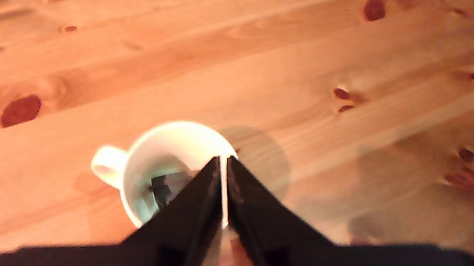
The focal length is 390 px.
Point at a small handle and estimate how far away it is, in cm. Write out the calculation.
Location: (109, 162)
Edge pixels: (92, 160), (123, 170)
Size in the image = sqrt((123 - 92)^2 + (170 - 160)^2) = 33 px
Real size ≈ 2.4 cm
Distance from the camera = focal length * real size / size in the image = 390 * 2.4 / 33 = 28.4 cm
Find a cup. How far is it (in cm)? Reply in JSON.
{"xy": [174, 147], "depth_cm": 30.1}
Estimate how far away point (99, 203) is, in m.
0.325
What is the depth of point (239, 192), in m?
0.100
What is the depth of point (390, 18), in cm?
47.5
